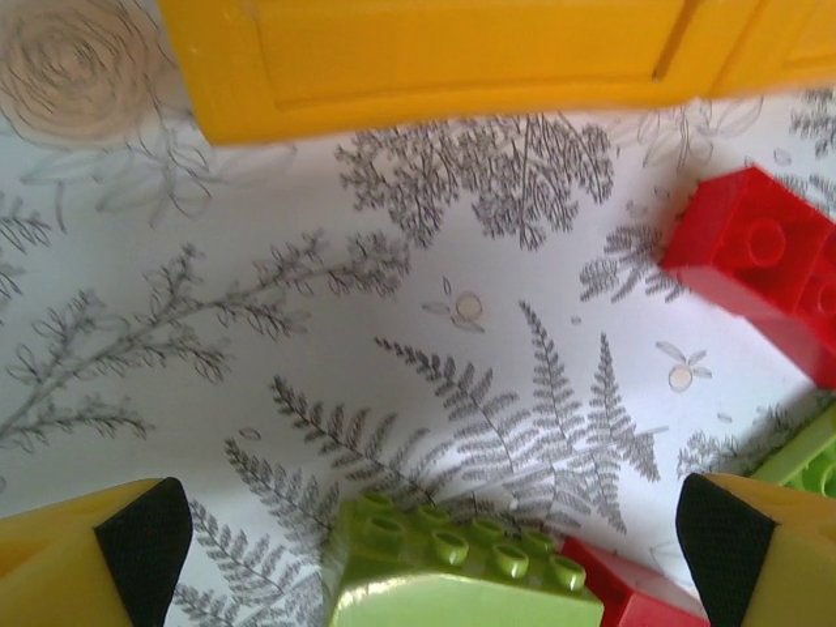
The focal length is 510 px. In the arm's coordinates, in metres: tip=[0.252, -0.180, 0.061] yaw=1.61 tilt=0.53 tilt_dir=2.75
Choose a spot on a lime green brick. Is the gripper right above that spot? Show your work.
Lime green brick: at (401, 568)
Going straight down, the gripper lands at: (390, 443)
Error right in the image: about -0.003 m
Error up in the image: about -0.021 m
Image right, in the arm's axes = (cos(yaw), sin(yaw)) = (cos(1.61), sin(1.61)) = (-0.039, 0.999)
Image up, in the arm's axes = (-sin(yaw), cos(yaw)) = (-0.999, -0.039)
Move = error right * image right + error up * image up = -0.003 * (-0.039, 0.999) + (-0.021) * (-0.999, -0.039) = (0.021, -0.002) m
Goal = tip + move = (0.252, -0.180) + (0.021, -0.002) = (0.273, -0.182) m
Distance to move = sqrt(0.021^2 + (-0.002)^2) = 0.021 m
Lined up (within 0.02 m)? 0.021 >= 0.02, so no
